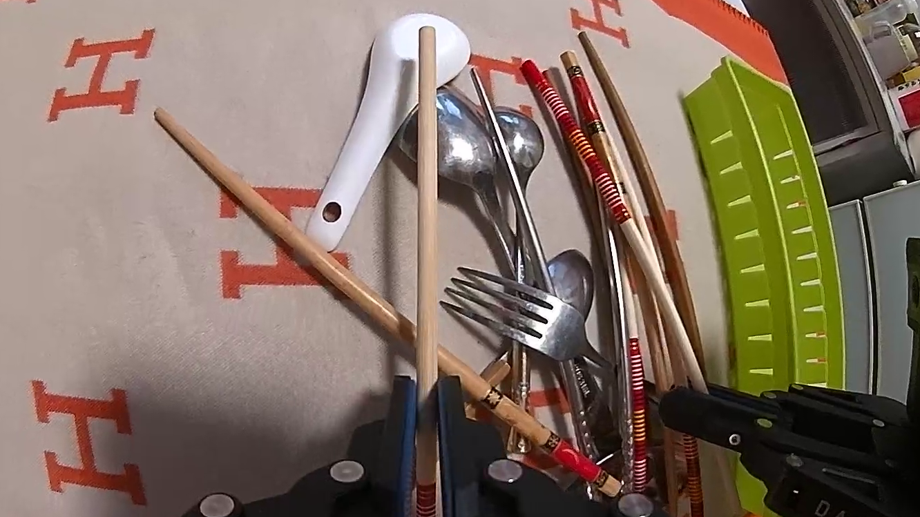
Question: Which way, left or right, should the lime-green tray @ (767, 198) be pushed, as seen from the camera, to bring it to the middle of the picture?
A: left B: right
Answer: A

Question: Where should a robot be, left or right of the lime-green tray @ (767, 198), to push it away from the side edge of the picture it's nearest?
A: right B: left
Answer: A

